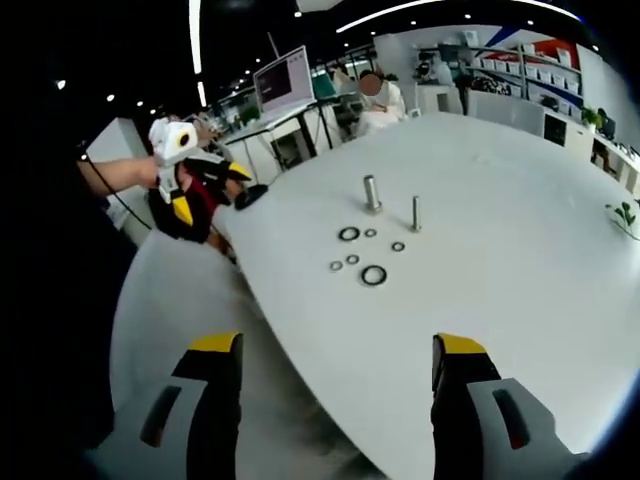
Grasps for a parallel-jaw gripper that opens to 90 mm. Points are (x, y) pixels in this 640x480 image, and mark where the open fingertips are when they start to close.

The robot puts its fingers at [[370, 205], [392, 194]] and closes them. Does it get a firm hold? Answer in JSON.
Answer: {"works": false, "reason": "misses"}

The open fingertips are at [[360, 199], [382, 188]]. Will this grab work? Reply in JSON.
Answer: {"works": true}

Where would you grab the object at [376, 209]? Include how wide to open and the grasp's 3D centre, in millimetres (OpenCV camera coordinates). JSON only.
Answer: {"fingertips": [[354, 198], [388, 190]], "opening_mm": 60, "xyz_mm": [75, -85, 343]}

